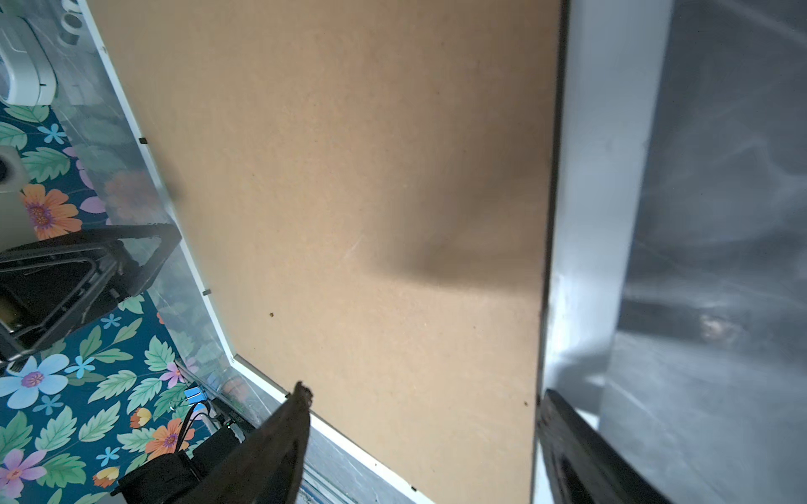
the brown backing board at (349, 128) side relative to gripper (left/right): left
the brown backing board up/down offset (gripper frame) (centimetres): 7.6 up
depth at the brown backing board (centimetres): 11.3
